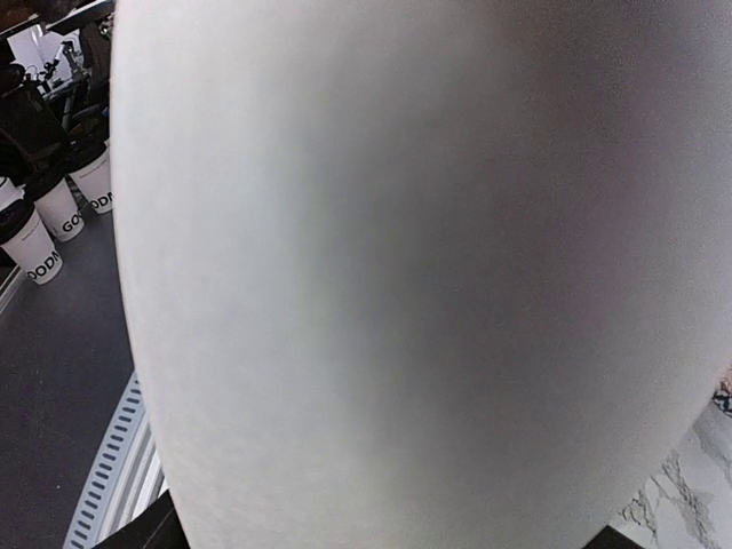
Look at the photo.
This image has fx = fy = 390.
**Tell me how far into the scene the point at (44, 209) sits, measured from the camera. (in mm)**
511 millimeters

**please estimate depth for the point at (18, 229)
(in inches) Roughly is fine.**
17 inches

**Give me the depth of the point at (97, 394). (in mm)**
348 millimeters

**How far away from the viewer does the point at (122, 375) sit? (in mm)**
361 millimeters

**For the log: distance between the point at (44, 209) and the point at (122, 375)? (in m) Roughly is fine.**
0.38 meters

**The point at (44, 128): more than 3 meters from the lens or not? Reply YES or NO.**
NO

